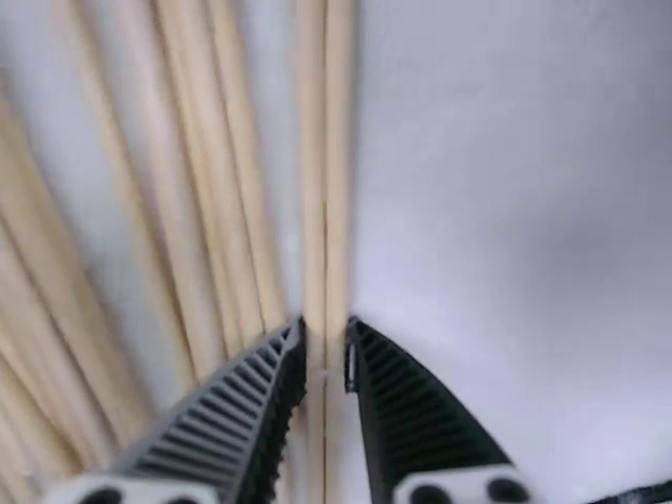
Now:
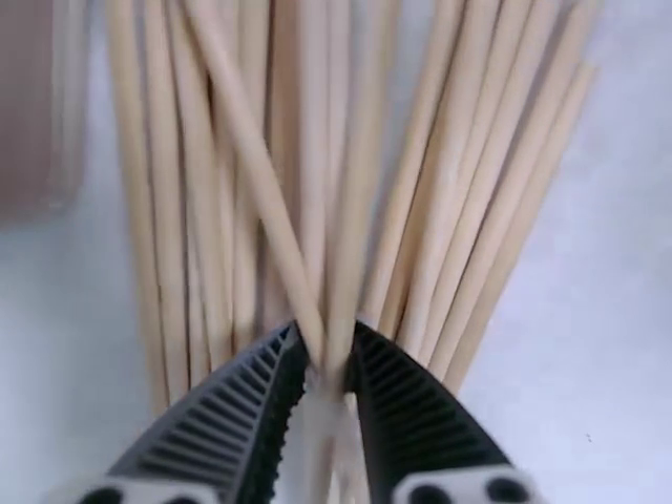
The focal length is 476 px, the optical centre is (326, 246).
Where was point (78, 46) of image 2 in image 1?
out of view
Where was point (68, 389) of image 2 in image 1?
out of view
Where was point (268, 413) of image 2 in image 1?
on the gripper
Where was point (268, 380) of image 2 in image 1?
on the gripper
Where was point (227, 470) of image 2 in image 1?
on the gripper
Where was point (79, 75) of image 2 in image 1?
out of view
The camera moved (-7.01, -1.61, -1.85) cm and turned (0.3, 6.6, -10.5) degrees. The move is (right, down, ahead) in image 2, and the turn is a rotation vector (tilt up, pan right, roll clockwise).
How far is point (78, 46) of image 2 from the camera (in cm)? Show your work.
Same point in image 1: out of view, so can't triangulate
Estimated depth ~ 9.9 cm
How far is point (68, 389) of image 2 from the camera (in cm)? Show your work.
Same point in image 1: out of view, so can't triangulate
Estimated depth ~ 14.4 cm
